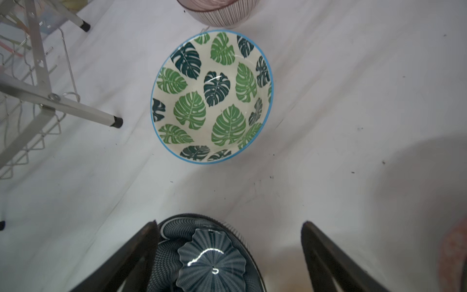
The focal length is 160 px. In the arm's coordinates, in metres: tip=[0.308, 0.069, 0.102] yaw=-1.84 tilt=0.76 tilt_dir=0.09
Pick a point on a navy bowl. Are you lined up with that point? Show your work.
Navy bowl: at (210, 258)
Where the gripper would land if it went straight down: (251, 207)
Error right in the picture ≈ -0.043 m
Error up in the picture ≈ -0.046 m
Picture right, in the arm's axes = (cos(yaw), sin(yaw)) = (cos(-1.84), sin(-1.84)) = (-0.266, -0.964)
Picture up, in the arm's axes = (-sin(yaw), cos(yaw)) = (0.964, -0.266)
Move = error right · picture right + error up · picture up = -0.043 · (-0.266, -0.964) + (-0.046) · (0.964, -0.266) = (-0.033, 0.054) m
Target = tip + move = (0.308, 0.069) + (-0.033, 0.054) = (0.275, 0.123) m
Distance to move = √((-0.033)² + 0.054²) = 0.063 m
Lined up (within 0.02 m)? 0.063 ≥ 0.02, so no
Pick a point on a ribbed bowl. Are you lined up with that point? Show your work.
Ribbed bowl: at (219, 12)
Where the gripper would land if it went straight down: (251, 207)
Error right in the picture ≈ -0.014 m
Error up in the picture ≈ 0.180 m
Picture right, in the arm's axes = (cos(yaw), sin(yaw)) = (cos(-1.84), sin(-1.84)) = (-0.266, -0.964)
Picture up, in the arm's axes = (-sin(yaw), cos(yaw)) = (0.964, -0.266)
Move = error right · picture right + error up · picture up = -0.014 · (-0.266, -0.964) + 0.180 · (0.964, -0.266) = (0.177, -0.034) m
Target = tip + move = (0.308, 0.069) + (0.177, -0.034) = (0.485, 0.035) m
Distance to move = √(0.177² + (-0.034)²) = 0.180 m
Lined up (within 0.02 m)? 0.180 ≥ 0.02, so no
